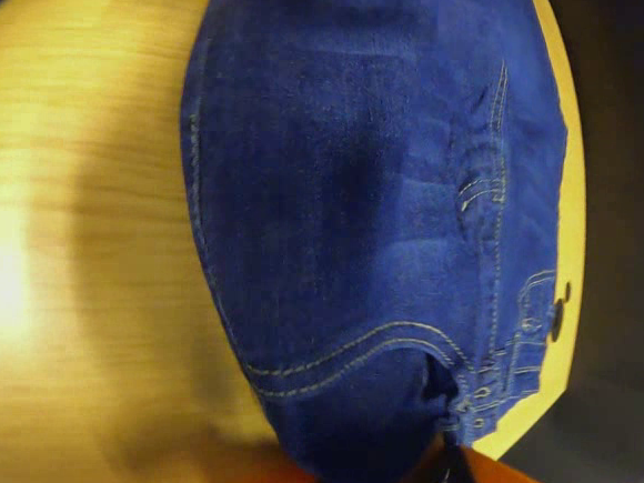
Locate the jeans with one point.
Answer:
[374,217]

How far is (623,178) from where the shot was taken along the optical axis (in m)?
0.349

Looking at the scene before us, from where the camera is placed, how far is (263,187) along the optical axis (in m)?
0.094

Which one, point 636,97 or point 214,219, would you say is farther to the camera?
point 636,97

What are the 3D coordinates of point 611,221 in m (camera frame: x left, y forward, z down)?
(-0.391, 0.370, -0.049)

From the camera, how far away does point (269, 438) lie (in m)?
0.110

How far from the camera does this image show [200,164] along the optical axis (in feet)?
0.287

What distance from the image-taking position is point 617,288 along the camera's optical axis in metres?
0.360

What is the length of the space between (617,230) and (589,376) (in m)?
0.260

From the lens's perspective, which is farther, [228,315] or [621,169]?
[621,169]

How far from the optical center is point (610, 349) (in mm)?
361

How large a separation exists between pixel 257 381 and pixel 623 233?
500mm

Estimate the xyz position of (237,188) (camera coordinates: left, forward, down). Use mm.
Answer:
(23, 91, -16)

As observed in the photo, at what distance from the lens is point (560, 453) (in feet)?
1.314

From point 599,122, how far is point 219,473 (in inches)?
23.28

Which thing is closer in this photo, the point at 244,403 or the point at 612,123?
the point at 244,403

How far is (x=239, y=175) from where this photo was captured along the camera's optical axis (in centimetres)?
9.1

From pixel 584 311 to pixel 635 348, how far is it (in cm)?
10.5
